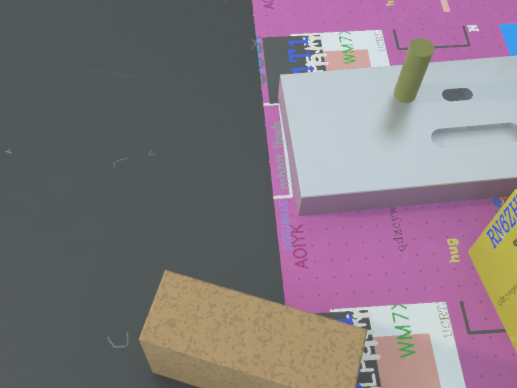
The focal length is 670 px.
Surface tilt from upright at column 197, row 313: 90°
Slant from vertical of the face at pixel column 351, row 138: 90°
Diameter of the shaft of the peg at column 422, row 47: 13 mm
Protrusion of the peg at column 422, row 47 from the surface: 41 mm
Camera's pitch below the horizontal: 62°
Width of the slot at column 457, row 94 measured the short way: 9 mm
